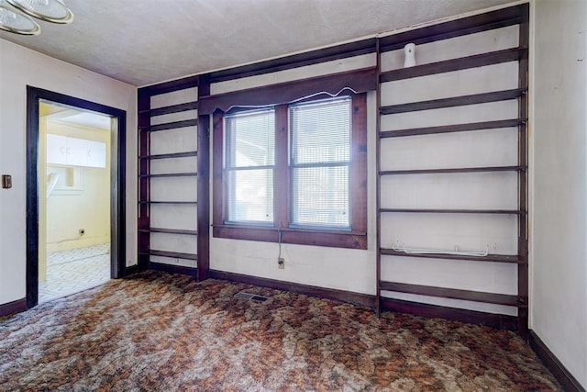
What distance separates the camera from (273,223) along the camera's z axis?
3383 millimetres

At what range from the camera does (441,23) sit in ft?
8.38

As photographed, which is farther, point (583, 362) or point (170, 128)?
point (170, 128)

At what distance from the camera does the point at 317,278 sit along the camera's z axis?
3.14 metres

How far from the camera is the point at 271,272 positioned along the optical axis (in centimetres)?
339

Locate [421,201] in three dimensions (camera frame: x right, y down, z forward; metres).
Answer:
(1.15, 0.05, 2.67)

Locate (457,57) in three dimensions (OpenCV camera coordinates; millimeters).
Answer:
(1425, -1206, 2582)

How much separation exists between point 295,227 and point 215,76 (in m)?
2.11

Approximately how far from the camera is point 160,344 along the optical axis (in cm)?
215

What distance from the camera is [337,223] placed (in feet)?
10.1

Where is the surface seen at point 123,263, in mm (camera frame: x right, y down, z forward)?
(-2233, 879, 3893)

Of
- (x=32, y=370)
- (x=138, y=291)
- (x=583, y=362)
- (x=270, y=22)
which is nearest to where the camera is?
(x=583, y=362)

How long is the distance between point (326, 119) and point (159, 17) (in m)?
1.75

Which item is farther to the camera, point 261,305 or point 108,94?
point 108,94

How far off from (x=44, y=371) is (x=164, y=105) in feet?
10.6

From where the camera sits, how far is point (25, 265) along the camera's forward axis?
2.92 m

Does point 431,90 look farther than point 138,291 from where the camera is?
No

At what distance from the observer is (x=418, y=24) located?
2.61 metres

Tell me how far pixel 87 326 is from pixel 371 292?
8.17 ft

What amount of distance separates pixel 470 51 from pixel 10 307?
474 centimetres

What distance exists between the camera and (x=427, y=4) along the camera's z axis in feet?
7.65

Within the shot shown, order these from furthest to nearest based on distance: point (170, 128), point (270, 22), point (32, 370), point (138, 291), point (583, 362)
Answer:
point (170, 128) → point (138, 291) → point (270, 22) → point (32, 370) → point (583, 362)

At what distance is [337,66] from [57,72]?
9.94 ft
